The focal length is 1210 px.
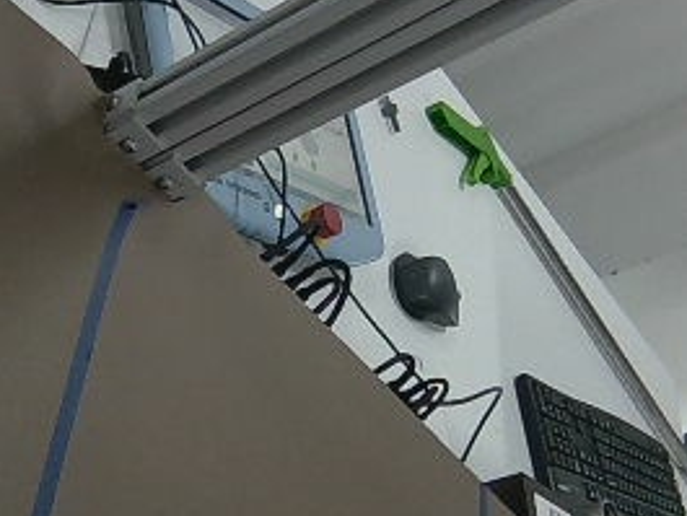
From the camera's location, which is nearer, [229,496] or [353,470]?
[229,496]

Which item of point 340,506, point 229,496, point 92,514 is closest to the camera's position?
point 92,514

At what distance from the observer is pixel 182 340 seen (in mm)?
656

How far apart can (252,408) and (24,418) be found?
0.185m

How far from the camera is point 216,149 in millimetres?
661

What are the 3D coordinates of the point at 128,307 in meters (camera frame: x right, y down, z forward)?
(-0.113, 0.026, 0.623)

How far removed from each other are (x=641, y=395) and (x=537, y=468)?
440mm

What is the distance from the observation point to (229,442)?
658mm

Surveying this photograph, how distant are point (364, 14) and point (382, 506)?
0.336m

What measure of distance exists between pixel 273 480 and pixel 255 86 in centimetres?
22.3

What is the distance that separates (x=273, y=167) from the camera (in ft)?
3.197

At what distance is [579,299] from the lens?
161.0 cm

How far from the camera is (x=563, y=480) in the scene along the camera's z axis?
51.13 inches

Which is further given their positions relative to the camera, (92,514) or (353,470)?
(353,470)

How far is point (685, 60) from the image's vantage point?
2602mm

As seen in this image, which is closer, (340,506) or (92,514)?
(92,514)

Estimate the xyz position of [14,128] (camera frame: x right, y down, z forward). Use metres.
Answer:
(-0.165, -0.065, 0.595)

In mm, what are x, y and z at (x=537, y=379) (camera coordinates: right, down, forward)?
(213, 135, 1355)

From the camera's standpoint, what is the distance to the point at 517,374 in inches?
53.10

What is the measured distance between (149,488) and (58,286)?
10.9 centimetres

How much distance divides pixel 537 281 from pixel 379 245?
1.581 feet

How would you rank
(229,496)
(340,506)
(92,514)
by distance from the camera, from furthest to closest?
(340,506)
(229,496)
(92,514)

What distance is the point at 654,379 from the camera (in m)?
1.793
